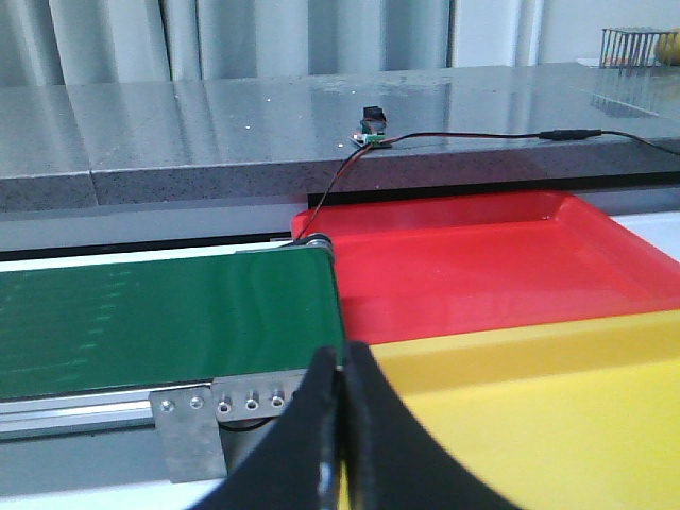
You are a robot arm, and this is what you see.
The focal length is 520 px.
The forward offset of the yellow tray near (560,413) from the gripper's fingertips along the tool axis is nineteen centimetres.
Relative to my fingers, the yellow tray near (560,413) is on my right.
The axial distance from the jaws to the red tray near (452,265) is thirty-nine centimetres.
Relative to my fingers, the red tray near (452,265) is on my right.
